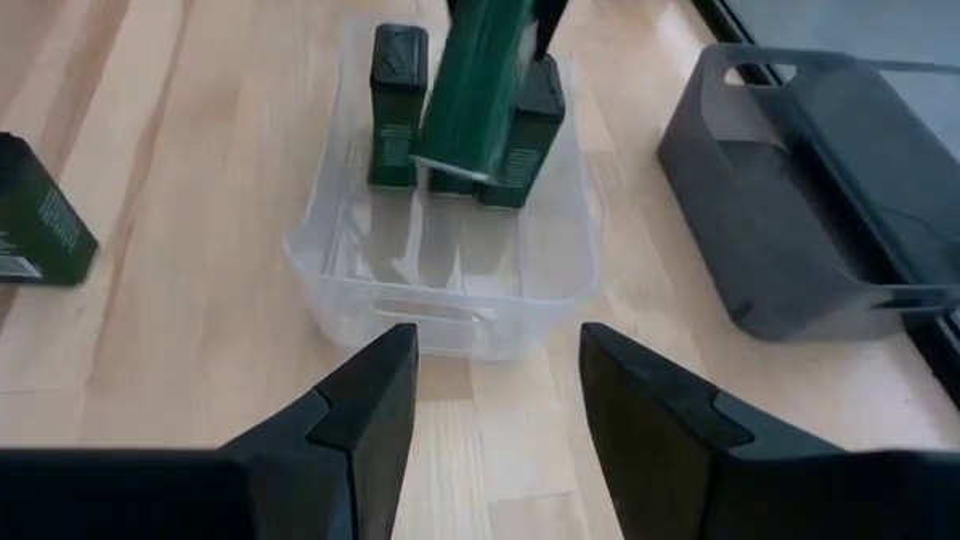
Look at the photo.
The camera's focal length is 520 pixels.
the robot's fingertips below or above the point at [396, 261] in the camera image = below
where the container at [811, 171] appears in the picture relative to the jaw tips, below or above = above
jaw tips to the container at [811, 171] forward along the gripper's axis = 12.2 inches
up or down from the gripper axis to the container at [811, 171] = down
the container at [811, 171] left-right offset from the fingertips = 10.9 inches to the right
